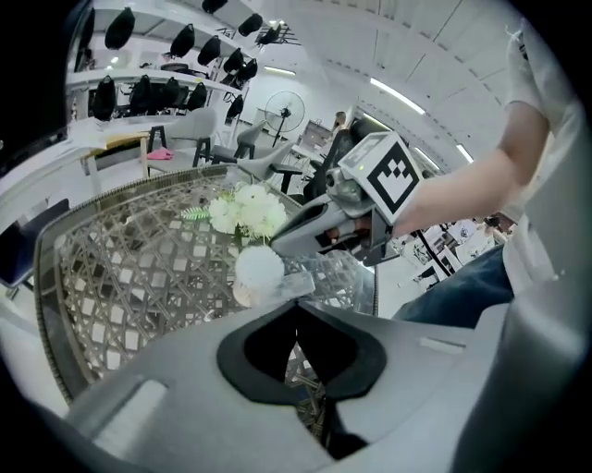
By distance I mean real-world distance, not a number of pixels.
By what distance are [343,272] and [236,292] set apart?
0.836 ft

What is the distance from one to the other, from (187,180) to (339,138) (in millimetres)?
924

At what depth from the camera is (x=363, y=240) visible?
16.9 cm

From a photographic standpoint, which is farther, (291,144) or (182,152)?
(182,152)

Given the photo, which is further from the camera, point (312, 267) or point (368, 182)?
point (312, 267)

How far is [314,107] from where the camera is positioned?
11.827 feet

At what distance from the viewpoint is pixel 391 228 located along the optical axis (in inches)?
5.72

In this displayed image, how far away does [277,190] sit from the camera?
0.462 m

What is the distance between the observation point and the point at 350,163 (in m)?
0.140

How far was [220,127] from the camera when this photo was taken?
1.383 metres

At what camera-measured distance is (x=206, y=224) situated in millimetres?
261

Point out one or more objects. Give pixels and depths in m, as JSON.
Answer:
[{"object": "swab container", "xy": [328, 275], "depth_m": 0.303}]

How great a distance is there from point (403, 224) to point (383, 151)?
0.337 ft

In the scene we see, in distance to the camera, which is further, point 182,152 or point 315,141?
point 315,141

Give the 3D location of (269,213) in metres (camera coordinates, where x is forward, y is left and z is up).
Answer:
(0.266, 0.045, 0.039)

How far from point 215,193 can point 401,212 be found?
0.403 meters

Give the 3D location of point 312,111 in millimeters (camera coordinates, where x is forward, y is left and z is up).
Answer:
(3701, -645, 4075)

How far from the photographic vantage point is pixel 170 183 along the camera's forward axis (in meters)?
0.283
